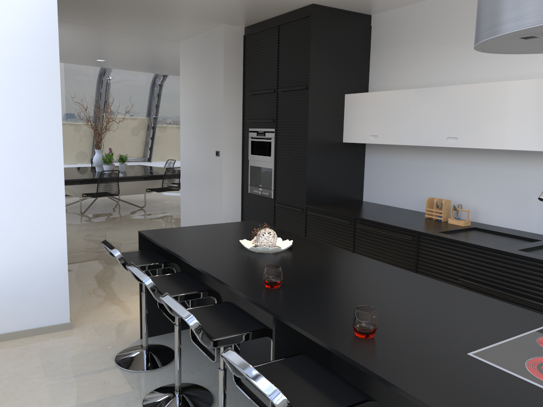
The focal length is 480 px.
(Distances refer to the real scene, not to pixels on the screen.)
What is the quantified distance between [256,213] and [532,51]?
4.40 metres

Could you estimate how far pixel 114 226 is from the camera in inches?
317

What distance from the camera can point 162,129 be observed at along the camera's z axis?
13.3m

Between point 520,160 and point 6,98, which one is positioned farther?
point 520,160

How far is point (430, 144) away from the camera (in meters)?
4.28

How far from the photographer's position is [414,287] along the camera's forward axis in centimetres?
243

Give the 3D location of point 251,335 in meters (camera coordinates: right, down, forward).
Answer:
(-0.09, 0.58, 2.12)

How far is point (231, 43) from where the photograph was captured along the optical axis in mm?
5943

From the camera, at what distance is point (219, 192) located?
6225 millimetres

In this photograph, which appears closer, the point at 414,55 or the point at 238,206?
the point at 414,55

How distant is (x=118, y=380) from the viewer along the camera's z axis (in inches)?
123

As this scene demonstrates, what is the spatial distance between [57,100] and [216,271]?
6.62 feet

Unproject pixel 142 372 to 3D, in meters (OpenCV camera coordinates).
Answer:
(-0.87, 1.13, 3.23)

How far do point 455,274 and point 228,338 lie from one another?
219cm

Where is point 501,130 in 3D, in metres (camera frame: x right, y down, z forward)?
(1.77, -0.56, 3.71)

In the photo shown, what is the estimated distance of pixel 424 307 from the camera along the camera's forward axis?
215cm

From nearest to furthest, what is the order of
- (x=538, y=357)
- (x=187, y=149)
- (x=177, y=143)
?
1. (x=538, y=357)
2. (x=187, y=149)
3. (x=177, y=143)

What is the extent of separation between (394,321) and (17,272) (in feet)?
9.69

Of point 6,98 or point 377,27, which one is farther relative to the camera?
point 377,27

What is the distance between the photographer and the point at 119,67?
400 inches

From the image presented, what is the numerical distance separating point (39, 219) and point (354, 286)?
8.33ft

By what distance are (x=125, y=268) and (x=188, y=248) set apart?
16.3 inches

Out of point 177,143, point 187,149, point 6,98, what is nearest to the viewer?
point 6,98
